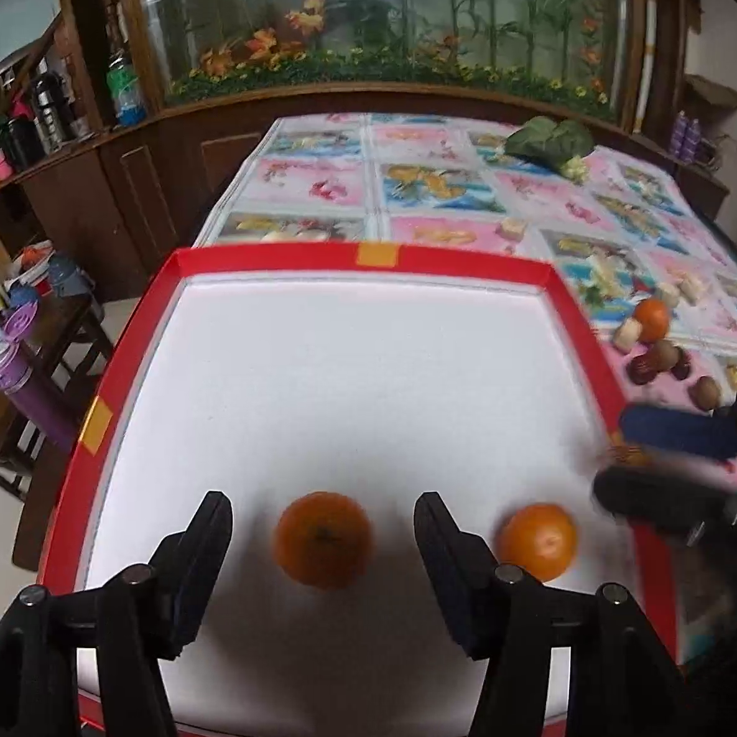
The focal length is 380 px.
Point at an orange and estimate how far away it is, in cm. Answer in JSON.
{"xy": [323, 540], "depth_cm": 11.9}
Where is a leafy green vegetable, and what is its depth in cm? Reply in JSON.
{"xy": [548, 142], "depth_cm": 37.1}
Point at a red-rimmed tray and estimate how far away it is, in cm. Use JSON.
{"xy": [371, 254], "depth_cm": 22.9}
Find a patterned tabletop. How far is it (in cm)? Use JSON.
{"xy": [427, 184], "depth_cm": 35.7}
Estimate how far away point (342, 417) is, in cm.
18.1
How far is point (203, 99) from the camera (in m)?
0.996
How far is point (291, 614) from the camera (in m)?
0.129
